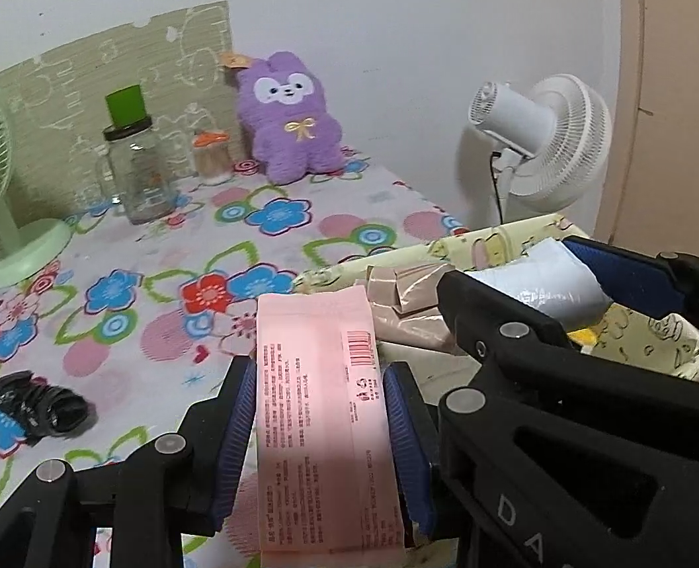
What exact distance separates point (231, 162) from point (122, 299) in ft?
1.025

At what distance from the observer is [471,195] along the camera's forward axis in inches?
37.46

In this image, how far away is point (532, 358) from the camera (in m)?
0.078

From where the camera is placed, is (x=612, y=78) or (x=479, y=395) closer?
(x=479, y=395)

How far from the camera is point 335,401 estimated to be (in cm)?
11.7

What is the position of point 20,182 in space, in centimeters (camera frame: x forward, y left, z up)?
(51.4, 56.0, 16.8)

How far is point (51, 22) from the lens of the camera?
1.322 feet

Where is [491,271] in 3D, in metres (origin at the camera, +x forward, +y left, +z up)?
(0.136, -0.050, 0.004)

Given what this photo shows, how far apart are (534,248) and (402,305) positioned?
5.5 cm

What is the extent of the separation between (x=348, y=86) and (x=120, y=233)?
470mm

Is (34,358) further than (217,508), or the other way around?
(34,358)

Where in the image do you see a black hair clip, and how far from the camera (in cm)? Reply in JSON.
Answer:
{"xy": [38, 407], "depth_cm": 23.6}

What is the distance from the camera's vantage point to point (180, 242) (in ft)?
1.539

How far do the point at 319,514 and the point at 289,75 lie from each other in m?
0.613

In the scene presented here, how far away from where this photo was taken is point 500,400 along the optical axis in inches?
2.76

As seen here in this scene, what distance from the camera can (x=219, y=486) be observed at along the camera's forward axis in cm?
7.3

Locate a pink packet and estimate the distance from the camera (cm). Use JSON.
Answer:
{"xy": [323, 429], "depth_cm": 11.2}

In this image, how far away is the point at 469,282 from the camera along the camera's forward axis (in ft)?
0.395

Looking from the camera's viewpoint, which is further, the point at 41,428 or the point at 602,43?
the point at 602,43
